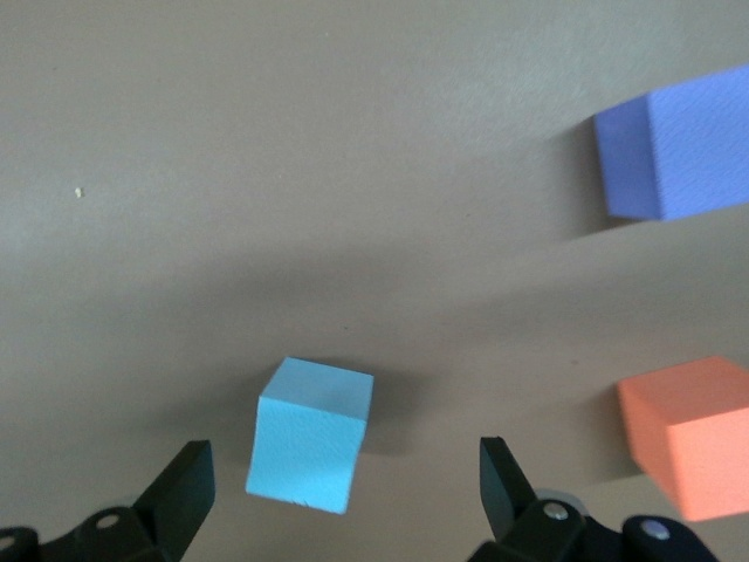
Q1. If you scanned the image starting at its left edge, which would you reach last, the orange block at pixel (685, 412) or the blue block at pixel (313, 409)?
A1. the orange block

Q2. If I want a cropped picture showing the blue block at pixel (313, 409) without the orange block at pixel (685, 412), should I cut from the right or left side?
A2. right

